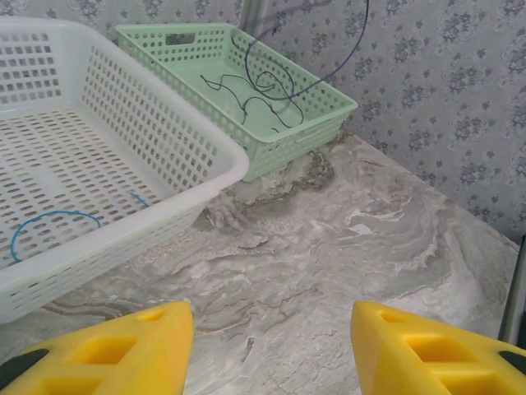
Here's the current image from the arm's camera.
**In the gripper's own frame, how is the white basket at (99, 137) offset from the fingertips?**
22.6 centimetres to the left, 3.9 centimetres down and 34.4 centimetres forward.

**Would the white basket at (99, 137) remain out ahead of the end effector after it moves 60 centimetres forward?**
No.

